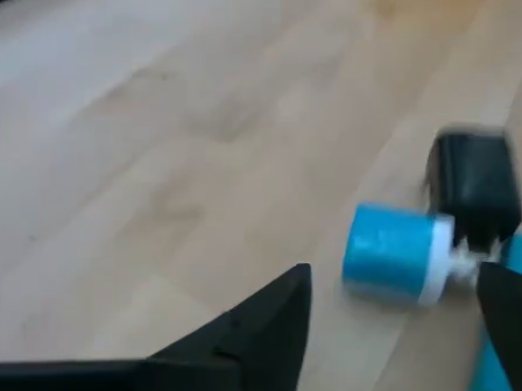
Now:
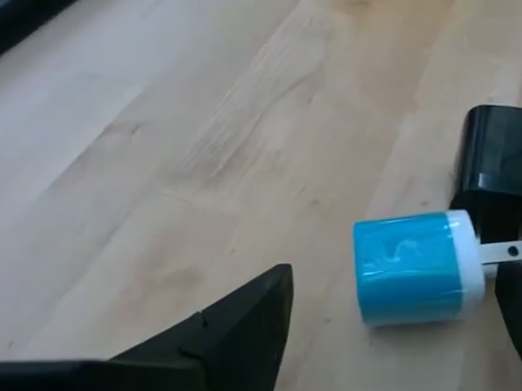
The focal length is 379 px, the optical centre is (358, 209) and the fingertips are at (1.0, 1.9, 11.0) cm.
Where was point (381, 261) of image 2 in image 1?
[373, 242]
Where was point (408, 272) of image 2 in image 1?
[388, 256]
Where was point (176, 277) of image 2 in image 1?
[181, 211]
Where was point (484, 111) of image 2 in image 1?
[456, 140]
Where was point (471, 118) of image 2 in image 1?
[440, 144]
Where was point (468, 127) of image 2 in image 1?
[439, 151]
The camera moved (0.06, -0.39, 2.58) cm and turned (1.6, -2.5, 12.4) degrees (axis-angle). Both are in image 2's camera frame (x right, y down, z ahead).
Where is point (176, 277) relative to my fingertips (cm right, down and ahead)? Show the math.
Same point in image 1: (181, 211)
Lens distortion: small
Corrected for the turn = (181, 211) rotated by (-1.6, 2.5, -12.4) degrees = (206, 257)
Parallax in x = 206 − 176 = 30 px
Pixels from centre = 206 − 358 = -152 px
Depth = (focal length × move right − pixels from centre × move ahead) ÷ parallax = (379 × 0.06 − (-152) × 2.58) ÷ 30 = (22.74 − (-392.16)) ÷ 30 = 414.9 ÷ 30 = 13.8 cm
Right of the camera = (x − centre x) × depth ÷ focal length = (176 − 358) × 13.8 ÷ 379 = -6.6 cm
Down from the camera = (y − centre y) × depth ÷ focal length = (277 − 209) × 13.8 ÷ 379 = 2.5 cm
Offset = (right, down, depth) − fingertips = (-6.6, 2.5, 13.8) − (1.0, 1.9, 11.0) = (-7.6, 0.6, 2.8) cm
If I closed now, would that point be between the fingertips? no
